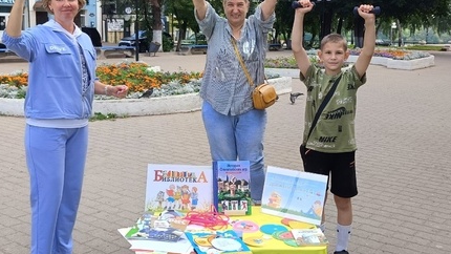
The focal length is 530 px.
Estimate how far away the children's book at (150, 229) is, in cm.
266.8
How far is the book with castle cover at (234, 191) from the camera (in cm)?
302.9
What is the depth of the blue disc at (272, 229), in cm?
279.5
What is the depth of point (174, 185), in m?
2.984
